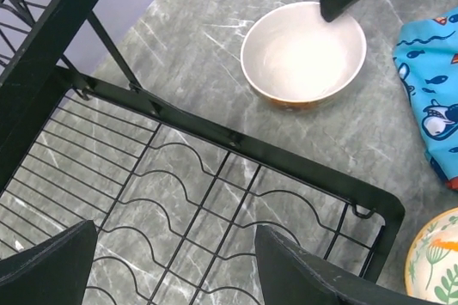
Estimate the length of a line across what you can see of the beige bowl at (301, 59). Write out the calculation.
Actual size ≈ 10.8 cm
Edge pixels: (275, 10), (332, 95)
Size in the image = sqrt((332 - 275)^2 + (95 - 10)^2) = 102 px
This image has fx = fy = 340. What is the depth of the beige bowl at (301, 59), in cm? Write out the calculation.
Distance from the camera = focal length * actual size / size in the image = 340 * 10.8 / 102 = 36.0 cm
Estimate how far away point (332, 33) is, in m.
0.345
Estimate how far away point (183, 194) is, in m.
0.378
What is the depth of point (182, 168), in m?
0.387
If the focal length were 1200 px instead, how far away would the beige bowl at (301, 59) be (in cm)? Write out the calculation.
Distance from the camera = focal length * actual size / size in the image = 1200 * 10.8 / 102 = 127.1 cm
